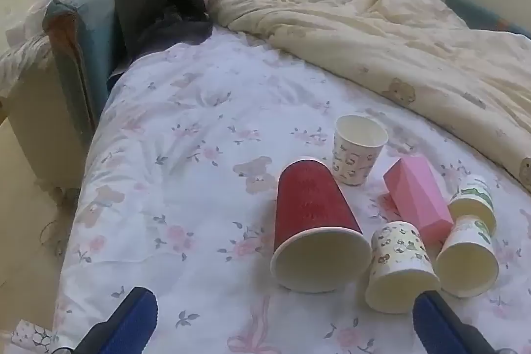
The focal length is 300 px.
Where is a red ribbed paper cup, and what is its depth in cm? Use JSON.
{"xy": [321, 250], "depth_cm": 24.5}
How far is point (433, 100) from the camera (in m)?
0.483
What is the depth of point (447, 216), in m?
0.304
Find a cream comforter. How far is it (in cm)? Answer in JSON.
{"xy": [491, 87], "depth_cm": 55.4}
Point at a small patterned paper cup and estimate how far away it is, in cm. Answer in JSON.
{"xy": [400, 270], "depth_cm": 23.3}
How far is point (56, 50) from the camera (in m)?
0.343
